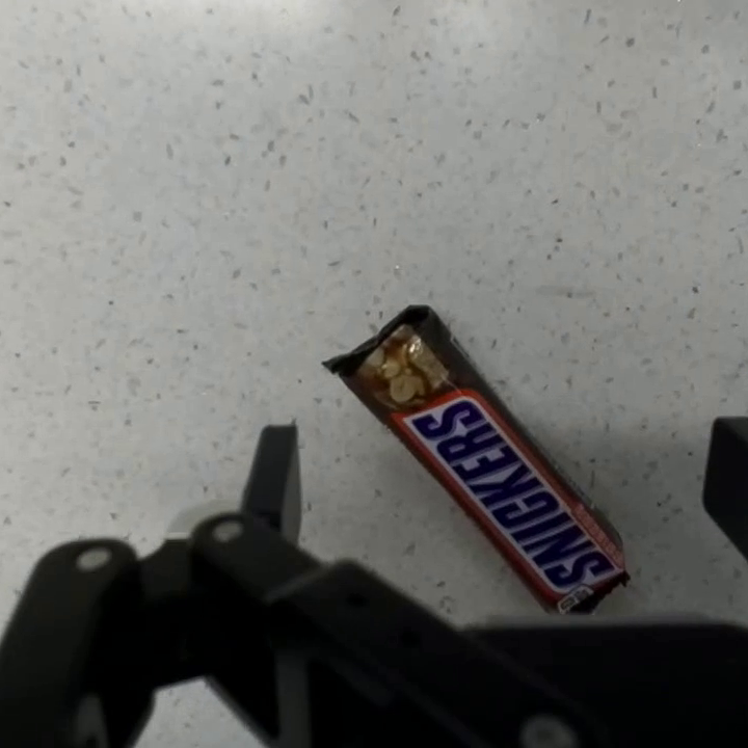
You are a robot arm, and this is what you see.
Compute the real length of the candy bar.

4.2 inches

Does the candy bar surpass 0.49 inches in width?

yep

